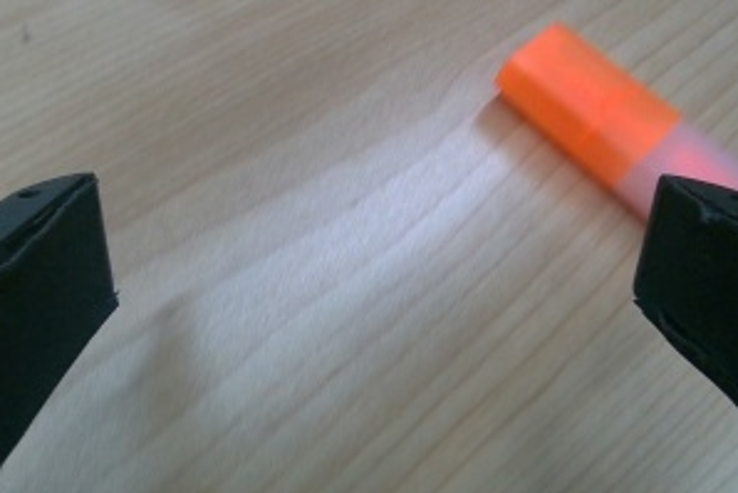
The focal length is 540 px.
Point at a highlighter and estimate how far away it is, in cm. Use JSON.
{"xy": [625, 135], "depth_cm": 12.8}
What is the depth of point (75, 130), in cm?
13.8
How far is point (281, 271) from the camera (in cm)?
12.5
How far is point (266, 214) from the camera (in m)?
0.131
